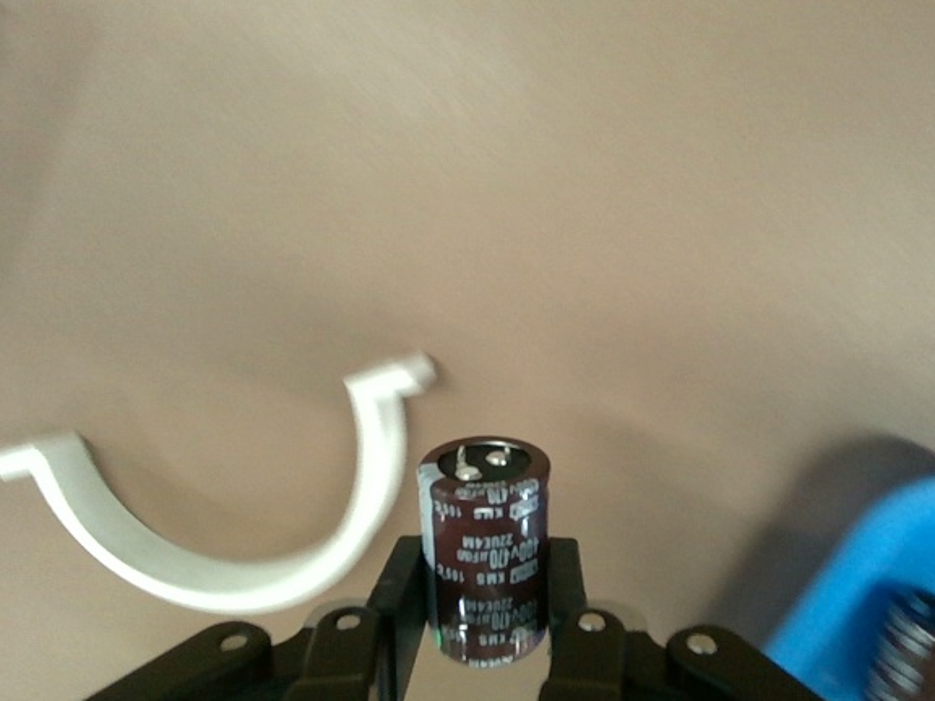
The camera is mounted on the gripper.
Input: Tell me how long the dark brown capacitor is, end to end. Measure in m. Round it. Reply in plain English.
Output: Approximately 0.05 m.
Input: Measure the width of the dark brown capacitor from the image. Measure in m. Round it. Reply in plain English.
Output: Somewhere near 0.03 m.
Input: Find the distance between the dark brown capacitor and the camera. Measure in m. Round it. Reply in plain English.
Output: That's 0.14 m.
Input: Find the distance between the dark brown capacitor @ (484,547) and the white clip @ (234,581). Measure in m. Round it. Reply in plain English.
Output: Somewhere around 0.20 m.
